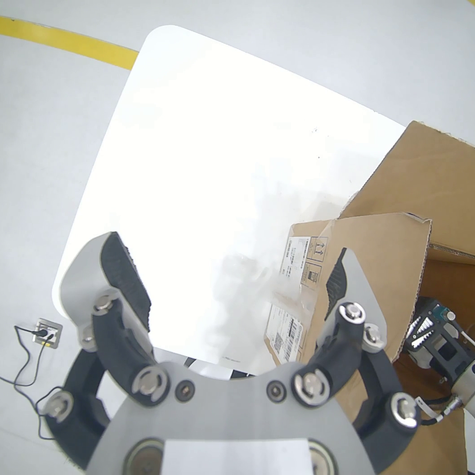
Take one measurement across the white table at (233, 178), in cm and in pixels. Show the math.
Actual size ≈ 59.7 cm
Opposite edges: (160, 348), (281, 68)
Size in pixels = √((281 - 160)² + (348 - 68)²) = 305 px
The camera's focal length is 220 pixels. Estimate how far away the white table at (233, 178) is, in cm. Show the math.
Distance = focal length · actual size / size in pixels = 220 · 59.7 / 305 = 43.1 cm
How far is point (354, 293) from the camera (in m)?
0.097
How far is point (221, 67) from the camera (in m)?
0.404
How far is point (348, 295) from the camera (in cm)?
9.6
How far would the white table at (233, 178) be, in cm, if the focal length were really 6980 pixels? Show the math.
Distance = focal length · actual size / size in pixels = 6980 · 59.7 / 305 = 1366.2 cm
